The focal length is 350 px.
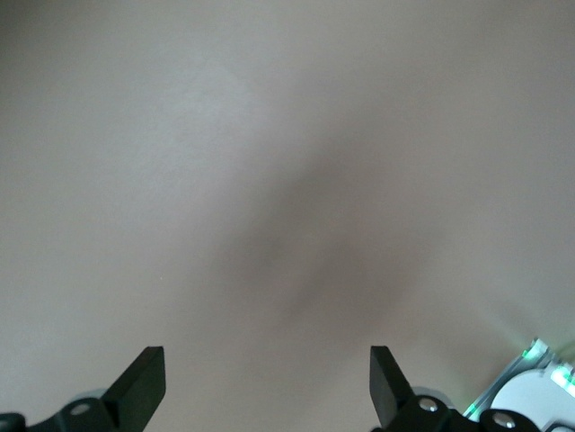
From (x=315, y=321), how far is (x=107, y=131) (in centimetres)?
38.1

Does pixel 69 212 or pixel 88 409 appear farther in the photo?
pixel 69 212

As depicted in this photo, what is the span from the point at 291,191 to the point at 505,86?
1.113ft

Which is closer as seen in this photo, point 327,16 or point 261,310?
point 327,16

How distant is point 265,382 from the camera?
52.9 cm

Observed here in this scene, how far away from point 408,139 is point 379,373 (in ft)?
1.35

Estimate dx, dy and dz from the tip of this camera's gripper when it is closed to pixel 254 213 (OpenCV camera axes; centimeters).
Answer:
(-3.8, -7.1, 30.8)

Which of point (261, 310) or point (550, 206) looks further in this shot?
point (550, 206)

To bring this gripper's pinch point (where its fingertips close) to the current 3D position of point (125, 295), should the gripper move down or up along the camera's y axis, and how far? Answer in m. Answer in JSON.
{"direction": "down", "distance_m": 0.040}

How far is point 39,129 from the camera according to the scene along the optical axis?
410 millimetres

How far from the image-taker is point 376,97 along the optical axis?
0.47 meters

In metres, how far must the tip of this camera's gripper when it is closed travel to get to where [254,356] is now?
0.38

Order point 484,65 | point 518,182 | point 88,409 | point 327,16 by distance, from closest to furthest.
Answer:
point 88,409, point 327,16, point 484,65, point 518,182

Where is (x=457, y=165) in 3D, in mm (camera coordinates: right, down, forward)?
(243, -79, 504)

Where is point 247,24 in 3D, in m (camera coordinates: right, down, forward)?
(-0.052, -0.237, 0.421)

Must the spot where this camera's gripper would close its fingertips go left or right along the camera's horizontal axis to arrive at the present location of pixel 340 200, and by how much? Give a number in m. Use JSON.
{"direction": "right", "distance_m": 0.080}

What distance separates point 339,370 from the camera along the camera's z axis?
545 millimetres

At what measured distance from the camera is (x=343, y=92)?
0.46 meters

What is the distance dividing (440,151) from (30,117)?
0.53 meters

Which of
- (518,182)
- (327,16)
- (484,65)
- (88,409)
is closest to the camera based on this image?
(88,409)

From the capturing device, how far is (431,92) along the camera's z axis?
47.5 cm

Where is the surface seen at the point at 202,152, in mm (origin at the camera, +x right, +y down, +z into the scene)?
(-112, -86, 444)

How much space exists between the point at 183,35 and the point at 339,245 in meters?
0.34

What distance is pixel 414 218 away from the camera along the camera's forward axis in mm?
511

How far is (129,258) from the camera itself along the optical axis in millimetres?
458

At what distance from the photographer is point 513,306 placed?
57.3 centimetres

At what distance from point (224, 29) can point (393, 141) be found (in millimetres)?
262
